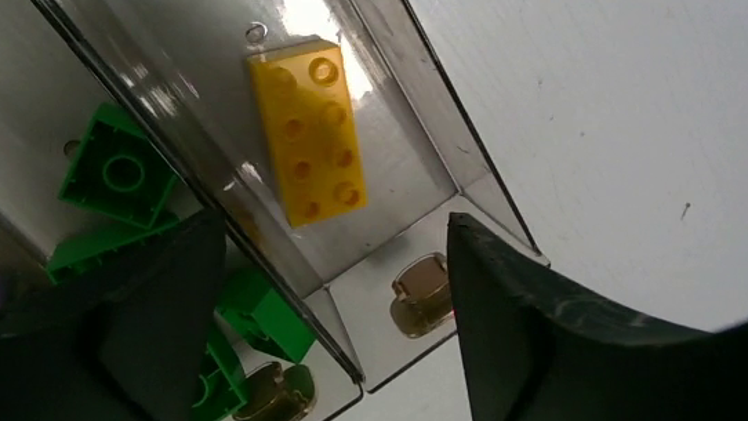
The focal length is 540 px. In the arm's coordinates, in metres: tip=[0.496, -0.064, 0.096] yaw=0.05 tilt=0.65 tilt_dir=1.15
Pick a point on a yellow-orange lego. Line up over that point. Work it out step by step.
Yellow-orange lego: pixel (300, 82)
Going straight down, the gripper lands at: (289, 163)
Error right in the picture ≈ 0.004 m
Error up in the picture ≈ 0.030 m
Picture right, in the arm's axes = (cos(yaw), sin(yaw)) = (cos(0.05), sin(0.05)) = (0.999, 0.050)
Picture up, in the arm's axes = (-sin(yaw), cos(yaw)) = (-0.050, 0.999)
Move = error right × picture right + error up × picture up = 0.004 × (0.999, 0.050) + 0.030 × (-0.050, 0.999) = (0.002, 0.030) m
New position = tip + move = (0.496, -0.064) + (0.002, 0.030) = (0.498, -0.034) m
Distance to move = √(0.002² + 0.030²) = 0.030 m
Already lined up (within 0.02 m)? 0.030 ≥ 0.02, so no
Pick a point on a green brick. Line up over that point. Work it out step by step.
Green brick: pixel (82, 253)
Going straight down, the gripper lands at: (289, 163)
Error right in the picture ≈ -0.075 m
Error up in the picture ≈ -0.026 m
Picture right, in the arm's axes = (cos(yaw), sin(yaw)) = (cos(0.05), sin(0.05)) = (0.999, 0.050)
Picture up, in the arm's axes = (-sin(yaw), cos(yaw)) = (-0.050, 0.999)
Move = error right × picture right + error up × picture up = -0.075 × (0.999, 0.050) + (-0.026) × (-0.050, 0.999) = (-0.074, -0.030) m
New position = tip + move = (0.496, -0.064) + (-0.074, -0.030) = (0.422, -0.094) m
Distance to move = √((-0.074)² + (-0.030)²) = 0.080 m
Already lined up (within 0.02 m)? 0.080 ≥ 0.02, so no
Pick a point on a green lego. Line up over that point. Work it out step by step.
Green lego: pixel (119, 177)
Going straight down, the gripper lands at: (289, 163)
Error right in the picture ≈ -0.059 m
Error up in the picture ≈ 0.001 m
Picture right, in the arm's axes = (cos(yaw), sin(yaw)) = (cos(0.05), sin(0.05)) = (0.999, 0.050)
Picture up, in the arm's axes = (-sin(yaw), cos(yaw)) = (-0.050, 0.999)
Move = error right × picture right + error up × picture up = -0.059 × (0.999, 0.050) + 0.001 × (-0.050, 0.999) = (-0.059, -0.002) m
New position = tip + move = (0.496, -0.064) + (-0.059, -0.002) = (0.437, -0.066) m
Distance to move = √((-0.059)² + (-0.002)²) = 0.059 m
Already lined up (within 0.02 m)? 0.059 ≥ 0.02, so no
